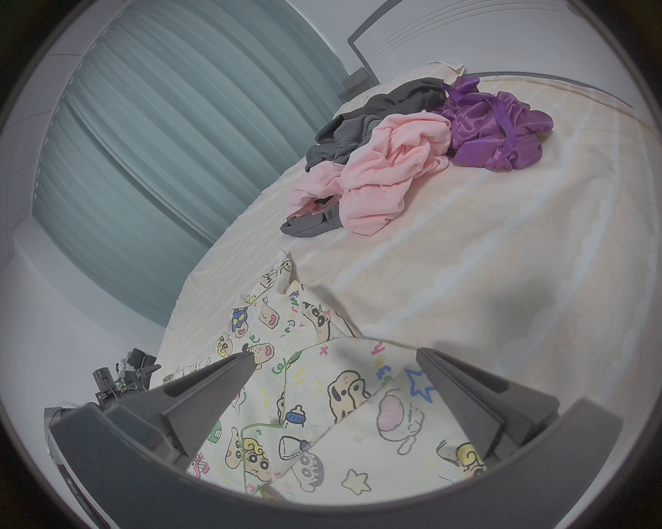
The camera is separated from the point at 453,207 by 166 mm.
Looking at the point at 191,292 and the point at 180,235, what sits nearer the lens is the point at 191,292.
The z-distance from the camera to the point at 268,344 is 201 mm.
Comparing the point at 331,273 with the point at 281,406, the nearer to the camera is the point at 281,406.
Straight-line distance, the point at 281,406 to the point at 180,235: 1717 mm.
